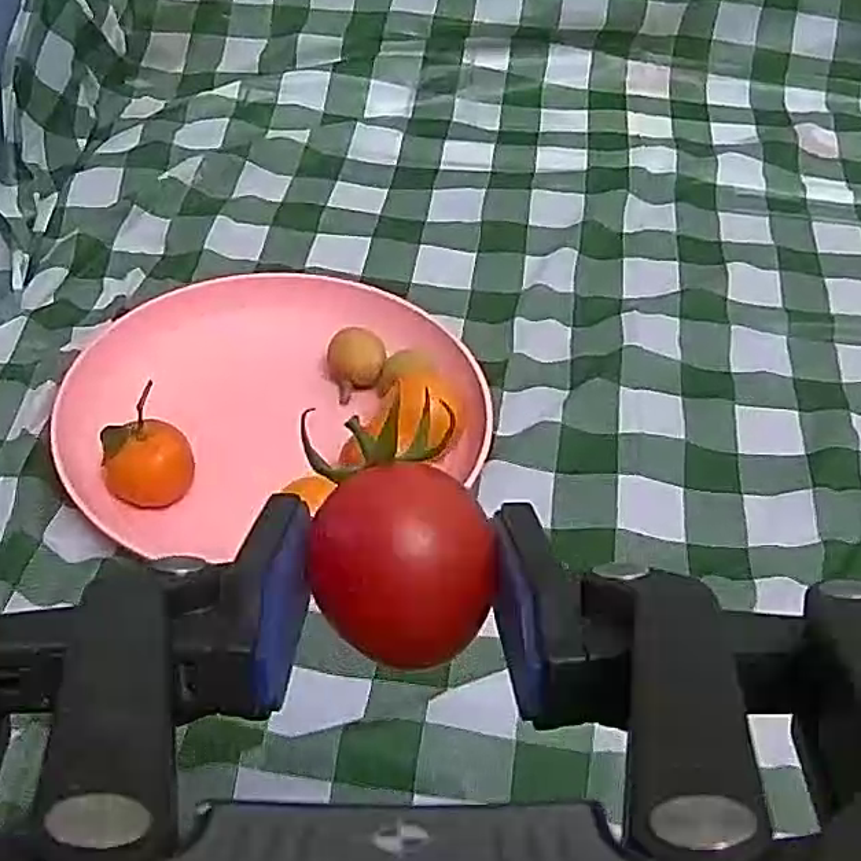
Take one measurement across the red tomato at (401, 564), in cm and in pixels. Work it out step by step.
Actual size ≈ 2.8 cm
Edges: (395, 667), (407, 464)
Apparent size = √((407 − 395)² + (667 − 464)²) = 203 px
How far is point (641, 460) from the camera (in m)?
0.459
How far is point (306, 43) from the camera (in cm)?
74.7
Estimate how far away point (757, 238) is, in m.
0.599
